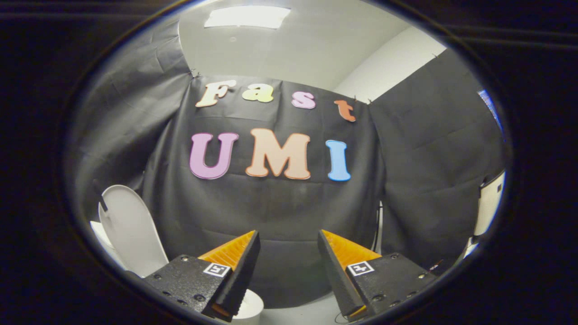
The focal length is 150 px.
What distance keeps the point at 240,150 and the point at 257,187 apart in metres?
0.228

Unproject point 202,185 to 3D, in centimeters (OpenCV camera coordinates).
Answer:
(-41.3, 10.6, 56.9)

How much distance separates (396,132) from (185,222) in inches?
58.23

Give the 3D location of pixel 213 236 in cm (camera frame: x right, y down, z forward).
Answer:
(-35.1, 35.7, 49.5)

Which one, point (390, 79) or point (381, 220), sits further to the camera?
point (390, 79)

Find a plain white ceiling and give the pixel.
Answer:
(316, 50)

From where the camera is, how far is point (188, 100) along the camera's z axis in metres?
0.699

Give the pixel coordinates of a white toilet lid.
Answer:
(130, 230)

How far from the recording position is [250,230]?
0.553 m

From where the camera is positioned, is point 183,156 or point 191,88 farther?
point 191,88

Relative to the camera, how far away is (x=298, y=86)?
100.7cm

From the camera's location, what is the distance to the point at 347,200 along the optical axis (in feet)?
2.380

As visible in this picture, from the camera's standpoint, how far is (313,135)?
33.10 inches

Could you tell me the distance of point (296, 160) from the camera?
29.18 inches

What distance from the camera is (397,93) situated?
0.877 metres

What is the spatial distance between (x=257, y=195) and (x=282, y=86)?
0.893 meters

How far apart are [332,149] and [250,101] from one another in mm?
623

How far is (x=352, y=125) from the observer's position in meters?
1.015

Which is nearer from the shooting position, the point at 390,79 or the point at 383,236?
the point at 383,236
